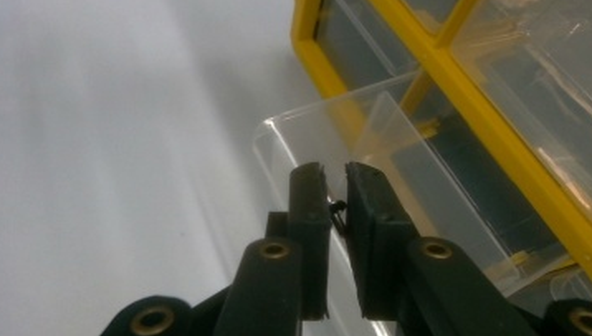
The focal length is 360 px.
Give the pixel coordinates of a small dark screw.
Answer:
(336, 211)

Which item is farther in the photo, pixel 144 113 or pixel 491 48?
pixel 144 113

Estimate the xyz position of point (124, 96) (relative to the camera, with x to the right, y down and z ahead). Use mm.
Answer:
(-140, -58, 294)

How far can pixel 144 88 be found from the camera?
0.988 ft

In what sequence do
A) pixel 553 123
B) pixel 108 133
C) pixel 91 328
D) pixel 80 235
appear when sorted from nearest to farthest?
1. pixel 553 123
2. pixel 91 328
3. pixel 80 235
4. pixel 108 133

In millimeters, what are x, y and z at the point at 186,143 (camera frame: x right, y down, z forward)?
(-85, -19, 280)

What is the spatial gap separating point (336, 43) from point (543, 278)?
0.718 feet

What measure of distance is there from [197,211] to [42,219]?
0.10 metres

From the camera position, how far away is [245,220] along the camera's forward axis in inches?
10.07

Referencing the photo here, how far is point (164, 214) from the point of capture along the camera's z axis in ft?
0.82

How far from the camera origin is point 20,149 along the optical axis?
0.26 metres

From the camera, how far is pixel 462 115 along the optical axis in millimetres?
185

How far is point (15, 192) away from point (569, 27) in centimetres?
32.4

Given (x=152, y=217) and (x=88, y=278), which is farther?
(x=152, y=217)

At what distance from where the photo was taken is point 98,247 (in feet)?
0.76

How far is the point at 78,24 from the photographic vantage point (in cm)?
32.6

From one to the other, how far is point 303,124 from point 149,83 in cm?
18.1

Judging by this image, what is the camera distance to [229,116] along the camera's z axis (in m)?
0.30
